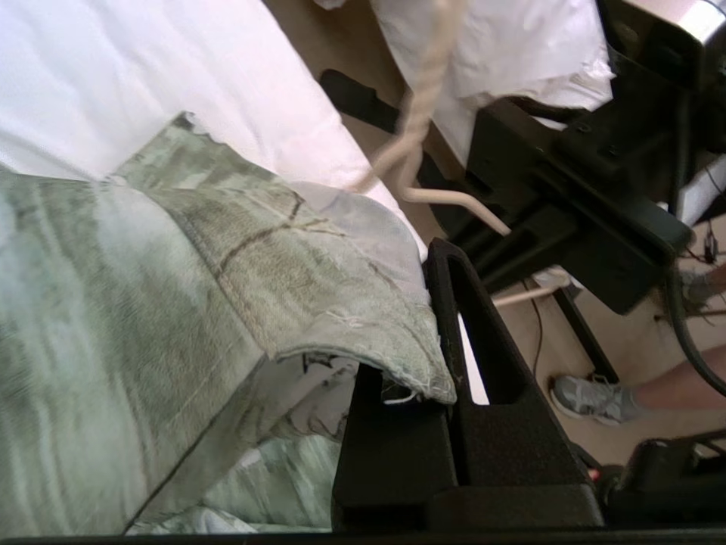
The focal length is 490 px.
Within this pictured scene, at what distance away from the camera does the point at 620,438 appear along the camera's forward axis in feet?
4.92

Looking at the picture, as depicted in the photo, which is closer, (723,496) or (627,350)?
(723,496)

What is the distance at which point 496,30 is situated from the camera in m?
0.87

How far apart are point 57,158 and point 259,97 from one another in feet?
0.72

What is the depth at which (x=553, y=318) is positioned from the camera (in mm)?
1570

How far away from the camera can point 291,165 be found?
1.865ft

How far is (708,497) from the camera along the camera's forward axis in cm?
35.2

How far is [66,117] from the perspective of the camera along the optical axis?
0.47m

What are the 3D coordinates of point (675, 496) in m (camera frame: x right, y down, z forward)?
(0.249, 0.179, 0.378)

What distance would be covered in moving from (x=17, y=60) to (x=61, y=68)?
35 millimetres

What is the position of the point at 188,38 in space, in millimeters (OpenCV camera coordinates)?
(-197, -265, 565)

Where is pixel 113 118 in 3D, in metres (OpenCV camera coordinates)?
(-0.243, -0.150, 0.488)

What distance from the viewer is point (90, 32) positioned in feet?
1.66

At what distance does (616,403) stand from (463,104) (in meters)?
0.98

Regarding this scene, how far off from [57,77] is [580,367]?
152.9cm

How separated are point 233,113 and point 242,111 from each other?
0.01 meters

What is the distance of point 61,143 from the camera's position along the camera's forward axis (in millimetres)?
467

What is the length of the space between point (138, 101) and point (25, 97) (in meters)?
0.10

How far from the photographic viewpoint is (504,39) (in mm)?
867
